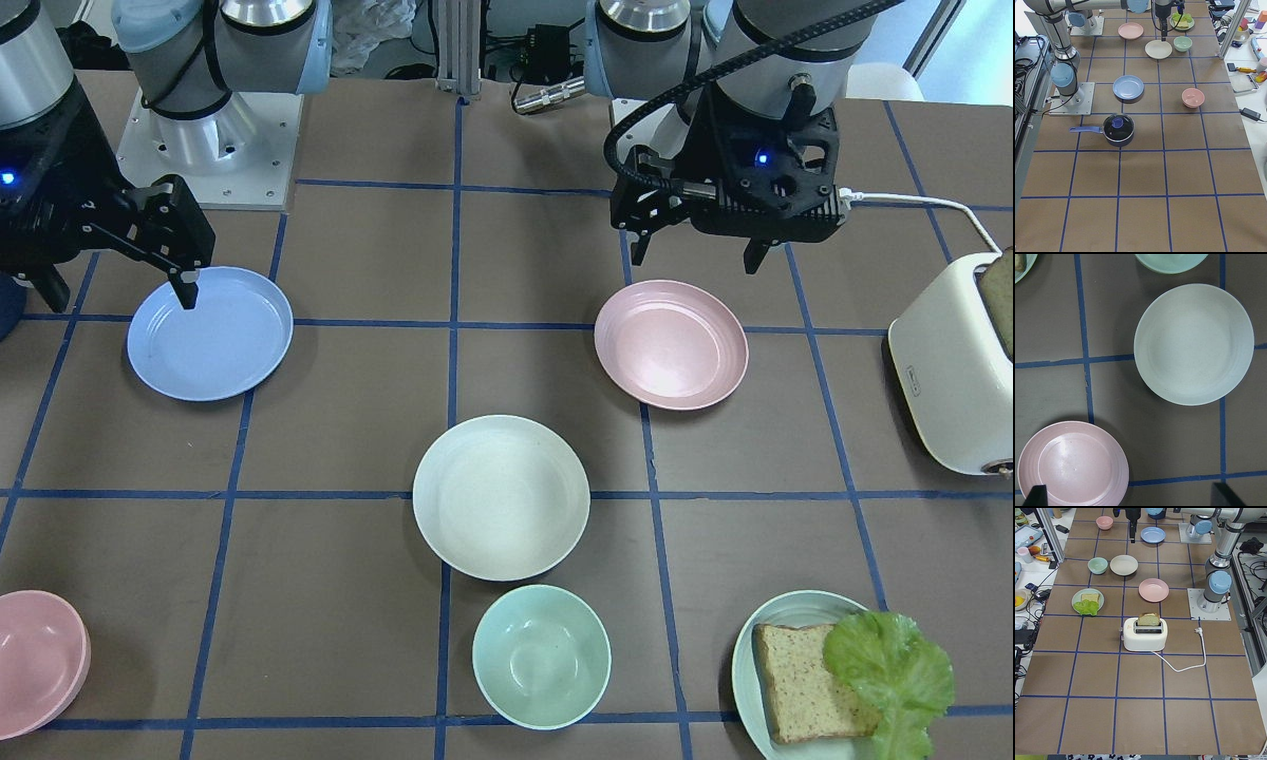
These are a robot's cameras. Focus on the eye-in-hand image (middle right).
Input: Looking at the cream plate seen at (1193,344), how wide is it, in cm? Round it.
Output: 20 cm
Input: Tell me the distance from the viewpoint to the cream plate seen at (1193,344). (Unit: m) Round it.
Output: 0.47 m
